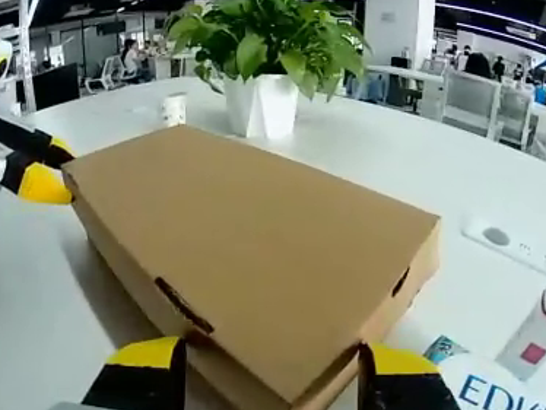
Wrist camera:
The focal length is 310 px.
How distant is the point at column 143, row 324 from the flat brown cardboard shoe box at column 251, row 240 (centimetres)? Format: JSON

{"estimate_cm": 13.2}

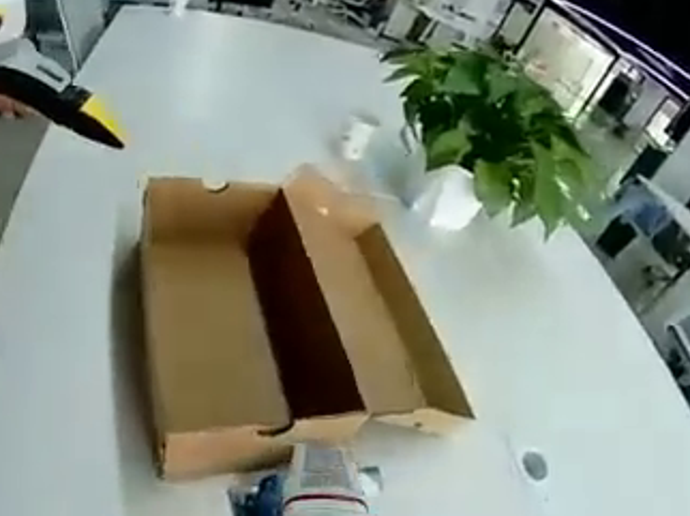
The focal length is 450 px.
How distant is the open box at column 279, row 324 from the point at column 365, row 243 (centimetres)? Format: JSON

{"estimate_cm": 19.1}

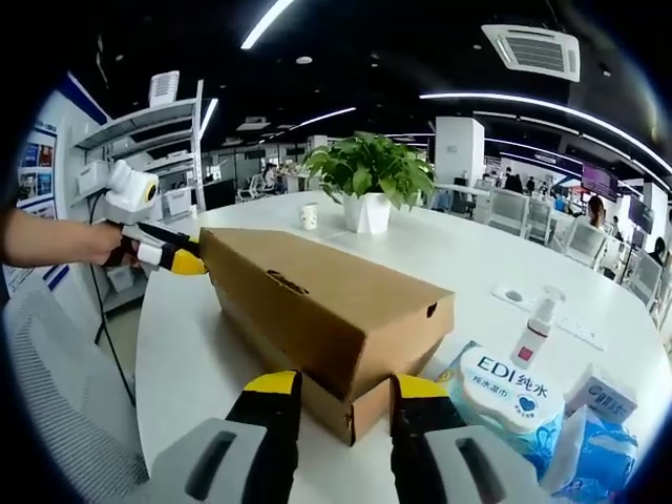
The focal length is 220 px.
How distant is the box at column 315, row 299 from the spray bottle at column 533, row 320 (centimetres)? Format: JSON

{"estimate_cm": 20.9}

